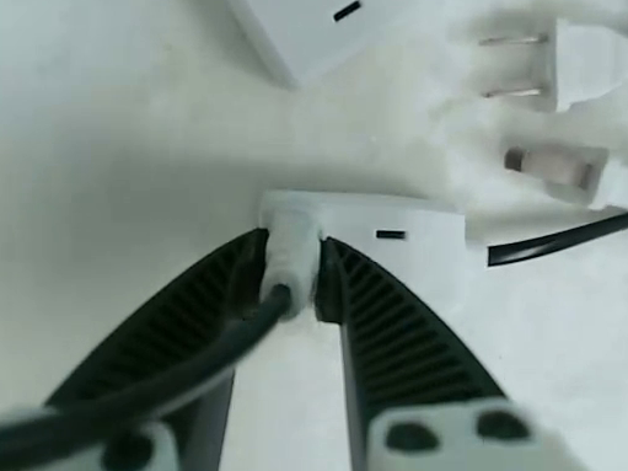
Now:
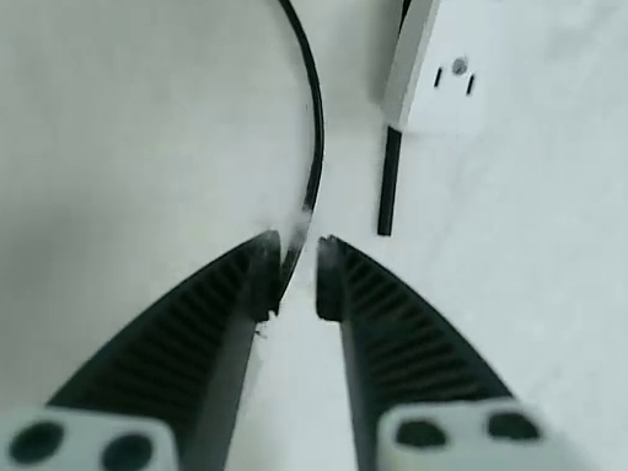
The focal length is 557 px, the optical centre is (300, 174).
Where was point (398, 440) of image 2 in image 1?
on the gripper
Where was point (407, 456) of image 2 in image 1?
on the gripper
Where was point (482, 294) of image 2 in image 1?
out of view
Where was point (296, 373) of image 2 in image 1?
out of view
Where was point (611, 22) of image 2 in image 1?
out of view
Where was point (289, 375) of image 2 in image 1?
out of view
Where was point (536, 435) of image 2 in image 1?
on the gripper
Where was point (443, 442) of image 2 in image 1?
on the gripper
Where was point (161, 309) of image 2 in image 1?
on the gripper
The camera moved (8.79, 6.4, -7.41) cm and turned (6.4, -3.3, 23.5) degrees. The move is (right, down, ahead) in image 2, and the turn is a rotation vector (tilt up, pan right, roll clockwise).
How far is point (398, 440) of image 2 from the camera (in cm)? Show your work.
In image 1: it moves with the camera, so can't triangulate
Estimated depth ≈ 7.4 cm
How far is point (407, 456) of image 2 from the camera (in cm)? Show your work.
In image 1: it moves with the camera, so can't triangulate
Estimated depth ≈ 7.1 cm
